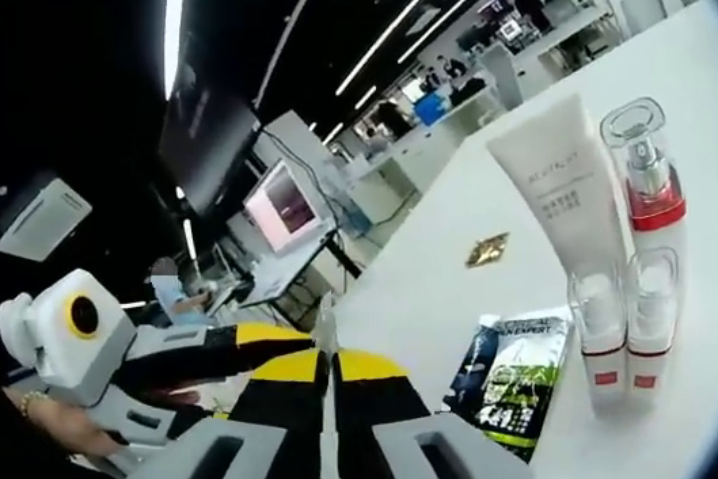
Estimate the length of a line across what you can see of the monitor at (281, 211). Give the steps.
Physical size ~ 22.1 cm
Edges: (261, 179), (298, 238)
Size in the image = sqrt((298 - 261)**2 + (238 - 179)**2) = 70 px
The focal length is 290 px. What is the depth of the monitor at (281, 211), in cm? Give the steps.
Depth = focal length * physical size / size in the image = 290 * 22.1 / 70 = 91.6 cm
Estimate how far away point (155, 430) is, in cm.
9.7
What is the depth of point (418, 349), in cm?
32.8
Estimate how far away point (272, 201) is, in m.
0.90
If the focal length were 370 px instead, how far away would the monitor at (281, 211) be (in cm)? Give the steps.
Depth = focal length * physical size / size in the image = 370 * 22.1 / 70 = 116.8 cm
